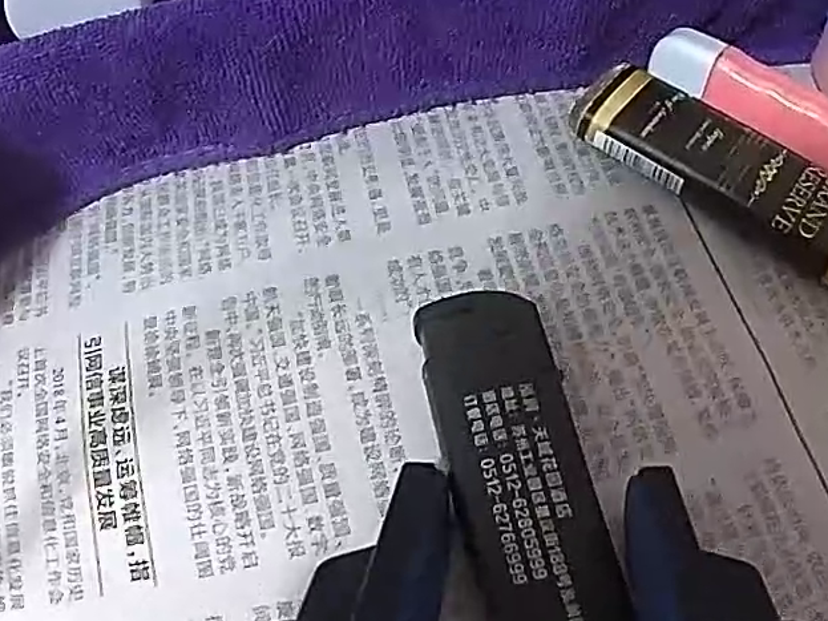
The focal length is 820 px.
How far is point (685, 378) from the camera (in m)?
0.142
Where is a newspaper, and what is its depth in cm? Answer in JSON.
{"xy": [124, 424], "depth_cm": 12.9}
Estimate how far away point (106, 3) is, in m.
0.155
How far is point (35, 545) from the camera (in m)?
0.115
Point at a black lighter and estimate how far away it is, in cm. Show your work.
Location: (526, 531)
Opposite edges: (470, 550), (603, 514)
Size in pixels = sqrt((603 - 470)^2 + (550 - 514)^2) = 138 px
Physical size ≈ 2.0 cm
Distance = focal length * physical size / size in pixels = 820 * 2.0 / 138 = 11.9 cm
